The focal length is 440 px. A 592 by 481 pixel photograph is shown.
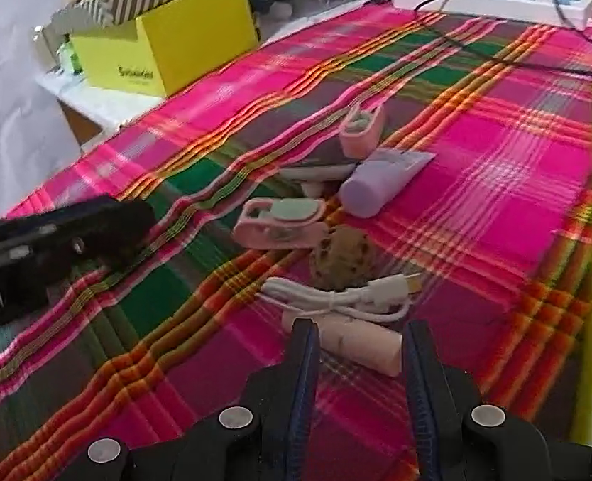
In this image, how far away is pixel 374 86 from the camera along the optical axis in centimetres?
33.8

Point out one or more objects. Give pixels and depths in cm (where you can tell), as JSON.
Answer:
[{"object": "yellow box", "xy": [178, 45], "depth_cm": 42.6}, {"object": "pale pink stick", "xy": [359, 343], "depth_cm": 15.7}, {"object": "white coiled cable", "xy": [338, 295]}, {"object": "purple tube", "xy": [382, 182], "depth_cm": 21.3}, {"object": "brown cookie-like ball", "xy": [344, 253], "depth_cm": 17.9}]

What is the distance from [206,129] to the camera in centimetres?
35.2

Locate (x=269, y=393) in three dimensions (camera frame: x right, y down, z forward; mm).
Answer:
(-6, 33, 91)

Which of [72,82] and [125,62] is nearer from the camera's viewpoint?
[125,62]

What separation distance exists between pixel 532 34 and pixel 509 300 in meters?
0.346

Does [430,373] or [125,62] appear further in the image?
[125,62]

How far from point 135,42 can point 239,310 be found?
35.7cm

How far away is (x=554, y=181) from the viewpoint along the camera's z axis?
0.210 m

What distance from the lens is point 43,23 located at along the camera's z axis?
0.832 metres

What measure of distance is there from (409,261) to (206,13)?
38.3cm

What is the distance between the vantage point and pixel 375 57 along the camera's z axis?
387 millimetres

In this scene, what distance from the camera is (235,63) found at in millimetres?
461

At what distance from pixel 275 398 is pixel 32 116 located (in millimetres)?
1118

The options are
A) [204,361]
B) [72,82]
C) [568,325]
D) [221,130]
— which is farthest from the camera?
[72,82]

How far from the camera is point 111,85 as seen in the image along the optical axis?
0.529m

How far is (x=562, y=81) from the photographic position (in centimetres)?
28.5

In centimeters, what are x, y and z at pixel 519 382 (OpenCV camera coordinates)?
(8.0, 5.3, 14.0)
